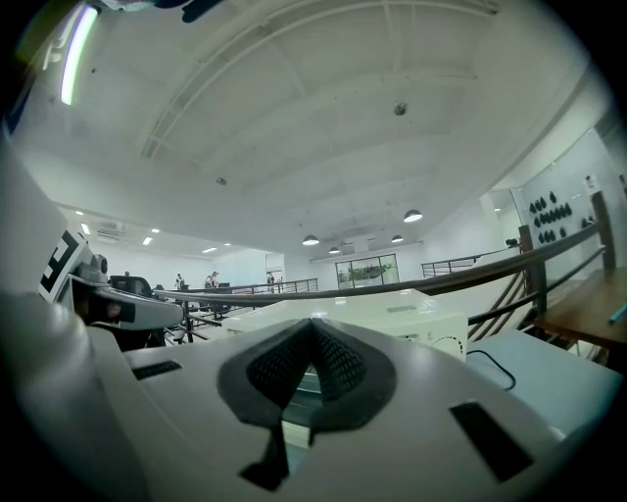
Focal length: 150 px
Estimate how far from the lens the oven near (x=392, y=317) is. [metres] 0.190 m
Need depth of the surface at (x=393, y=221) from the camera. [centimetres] 520.6 cm
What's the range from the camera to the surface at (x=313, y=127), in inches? 85.1 in
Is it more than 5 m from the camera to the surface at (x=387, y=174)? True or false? false
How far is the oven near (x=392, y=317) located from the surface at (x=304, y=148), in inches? 124.1 in
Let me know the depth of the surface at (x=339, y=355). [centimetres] 7.4 cm
